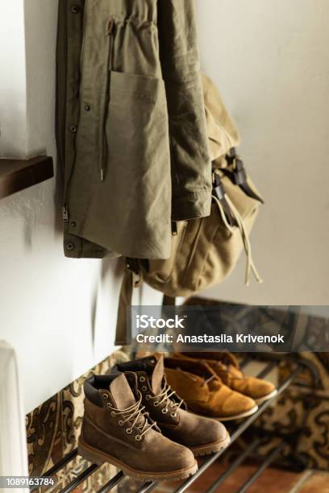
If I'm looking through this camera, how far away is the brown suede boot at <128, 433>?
2.27 m

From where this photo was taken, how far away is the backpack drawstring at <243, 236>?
2.56 m

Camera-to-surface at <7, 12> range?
2.10 m

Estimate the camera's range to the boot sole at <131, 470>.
2.28 m

